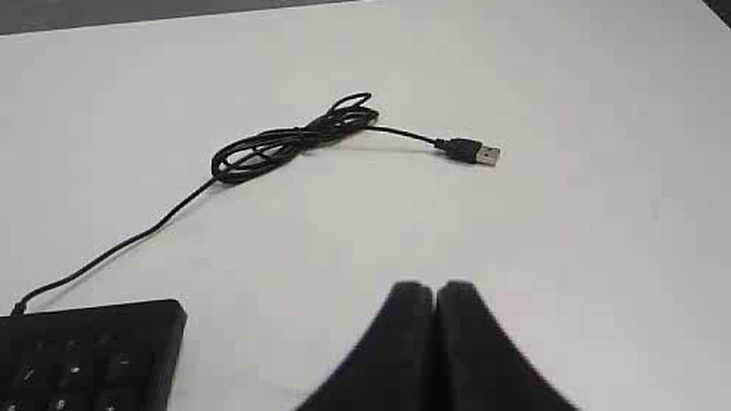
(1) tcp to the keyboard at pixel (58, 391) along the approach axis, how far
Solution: About 15.4 cm.
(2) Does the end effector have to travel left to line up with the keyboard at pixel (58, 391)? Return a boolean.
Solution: True
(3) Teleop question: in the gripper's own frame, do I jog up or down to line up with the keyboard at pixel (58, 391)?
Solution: Down.
